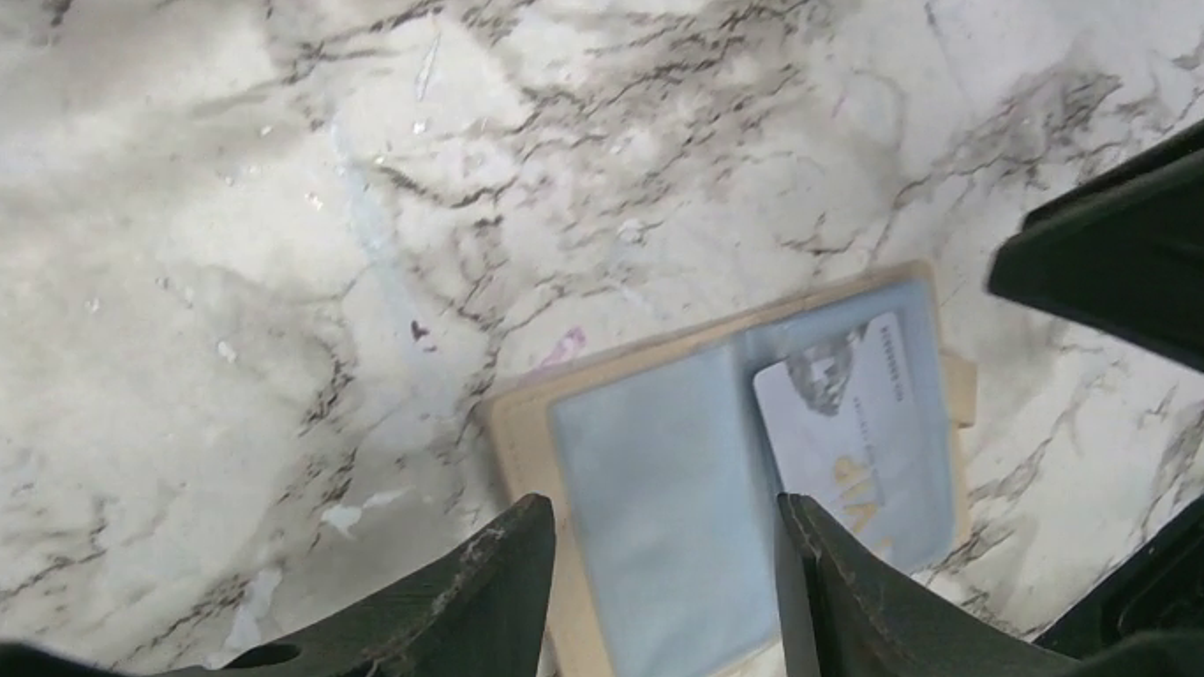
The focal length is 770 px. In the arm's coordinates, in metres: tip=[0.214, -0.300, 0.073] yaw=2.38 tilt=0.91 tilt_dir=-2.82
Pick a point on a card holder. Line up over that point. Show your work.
Card holder: pixel (628, 436)
Spot straight below the gripper: (555, 466)
Offset right in the picture ≈ 0.021 m
Offset up in the picture ≈ 0.007 m
Picture right, in the arm's axes = (cos(yaw), sin(yaw)) = (cos(2.38), sin(2.38)) = (-0.724, 0.690)
Picture up, in the arm's axes = (-sin(yaw), cos(yaw)) = (-0.690, -0.724)
Move = offset right × picture right + offset up × picture up = 0.021 × (-0.724, 0.690) + 0.007 × (-0.690, -0.724) = (-0.020, 0.009) m
Target = tip + move = (0.214, -0.300) + (-0.020, 0.009) = (0.194, -0.291) m
Distance to move = √((-0.020)² + 0.009²) = 0.022 m
Lined up already (within 0.02 m)? 0.022 ≥ 0.02, so no
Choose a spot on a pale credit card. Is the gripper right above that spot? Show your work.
Pale credit card: pixel (836, 395)
Spot straight below the gripper: (555, 466)
Offset right in the picture ≈ 0.096 m
Offset up in the picture ≈ 0.015 m
Picture right, in the arm's axes = (cos(yaw), sin(yaw)) = (cos(2.38), sin(2.38)) = (-0.724, 0.690)
Picture up, in the arm's axes = (-sin(yaw), cos(yaw)) = (-0.690, -0.724)
Move = offset right × picture right + offset up × picture up = 0.096 × (-0.724, 0.690) + 0.015 × (-0.690, -0.724) = (-0.080, 0.055) m
Target = tip + move = (0.214, -0.300) + (-0.080, 0.055) = (0.134, -0.245) m
Distance to move = √((-0.080)² + 0.055²) = 0.097 m
Lined up (within 0.02 m)? 0.097 ≥ 0.02, so no
